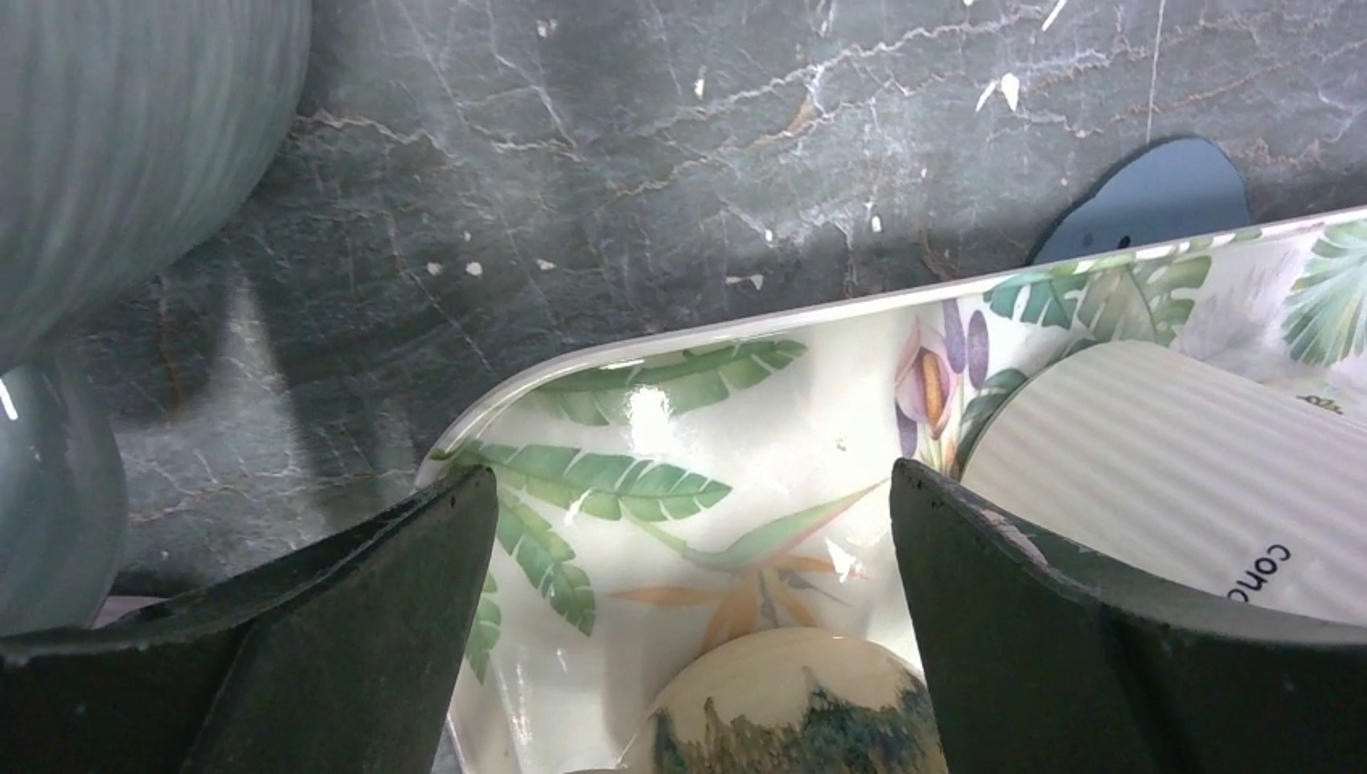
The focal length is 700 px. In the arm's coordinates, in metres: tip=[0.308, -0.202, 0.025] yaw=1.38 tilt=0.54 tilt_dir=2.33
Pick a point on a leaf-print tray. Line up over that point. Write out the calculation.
Leaf-print tray: pixel (690, 450)
Where the gripper would land: (661, 437)
Gap right in the picture ≈ 0.008 m
Gap up in the picture ≈ -0.006 m
Picture right, in the arm's axes = (cos(yaw), sin(yaw)) = (cos(1.38), sin(1.38)) = (0.190, 0.982)
Picture up, in the arm's axes = (-sin(yaw), cos(yaw)) = (-0.982, 0.190)
Move = gap right × picture right + gap up × picture up = 0.008 × (0.190, 0.982) + (-0.006) × (-0.982, 0.190) = (0.007, 0.007) m
Goal = tip + move = (0.308, -0.202) + (0.007, 0.007) = (0.315, -0.195) m
Distance to move = √(0.007² + 0.007²) = 0.010 m
Lined up before the move (within 0.02 m)? 0.010 < 0.02, so yes
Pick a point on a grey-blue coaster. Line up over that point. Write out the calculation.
Grey-blue coaster: pixel (1169, 197)
Where the gripper would land: (661, 437)
Gap right in the picture ≈ 0.145 m
Gap up in the picture ≈ 0.046 m
Picture right, in the arm's axes = (cos(yaw), sin(yaw)) = (cos(1.38), sin(1.38)) = (0.190, 0.982)
Picture up, in the arm's axes = (-sin(yaw), cos(yaw)) = (-0.982, 0.190)
Move = gap right × picture right + gap up × picture up = 0.145 × (0.190, 0.982) + 0.046 × (-0.982, 0.190) = (-0.018, 0.151) m
Goal = tip + move = (0.308, -0.202) + (-0.018, 0.151) = (0.290, -0.051) m
Distance to move = √((-0.018)² + 0.151²) = 0.152 m
Lined up before the move (within 0.02 m)? 0.152 ≥ 0.02, so no
